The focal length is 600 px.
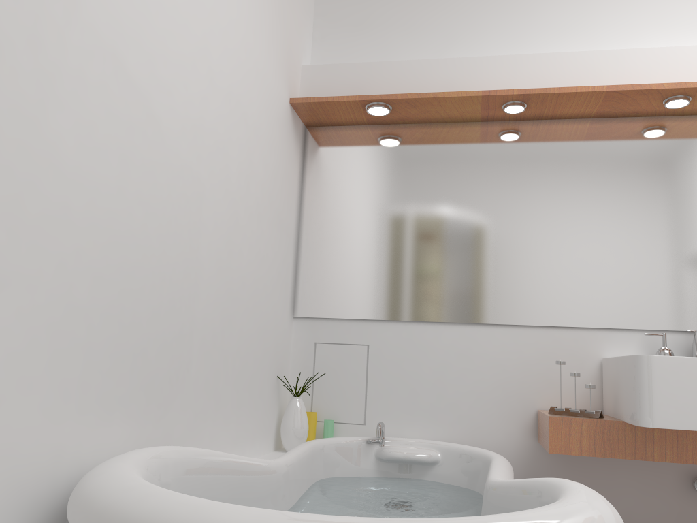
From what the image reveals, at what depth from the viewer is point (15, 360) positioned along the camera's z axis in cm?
104

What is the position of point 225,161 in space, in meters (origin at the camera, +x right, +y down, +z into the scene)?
(-0.39, -0.32, 1.91)

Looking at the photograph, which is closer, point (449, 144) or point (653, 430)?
point (653, 430)

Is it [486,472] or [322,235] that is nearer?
[486,472]

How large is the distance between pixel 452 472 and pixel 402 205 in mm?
1116

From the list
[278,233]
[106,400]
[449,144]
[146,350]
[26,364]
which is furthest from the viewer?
[449,144]

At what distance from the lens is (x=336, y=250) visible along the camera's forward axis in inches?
105

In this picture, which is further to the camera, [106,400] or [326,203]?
[326,203]

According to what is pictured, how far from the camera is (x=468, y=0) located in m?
2.77

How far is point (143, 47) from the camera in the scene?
4.70 ft

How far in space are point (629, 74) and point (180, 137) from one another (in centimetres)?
183

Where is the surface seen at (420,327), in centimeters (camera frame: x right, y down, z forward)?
(30, 28, 255)

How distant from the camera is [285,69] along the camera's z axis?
250 centimetres

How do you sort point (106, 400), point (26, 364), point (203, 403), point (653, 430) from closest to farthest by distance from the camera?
point (26, 364), point (106, 400), point (203, 403), point (653, 430)

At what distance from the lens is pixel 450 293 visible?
2.55 meters

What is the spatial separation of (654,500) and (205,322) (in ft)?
5.89

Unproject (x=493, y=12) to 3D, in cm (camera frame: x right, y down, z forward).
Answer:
(66, -113, 274)

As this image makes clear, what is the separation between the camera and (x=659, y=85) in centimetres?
227

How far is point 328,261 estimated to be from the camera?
2.68 m

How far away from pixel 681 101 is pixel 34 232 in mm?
2303

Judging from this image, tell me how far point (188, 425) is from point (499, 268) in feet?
4.69

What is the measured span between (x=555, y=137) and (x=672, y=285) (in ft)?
2.50

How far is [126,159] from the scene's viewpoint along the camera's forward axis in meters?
1.37
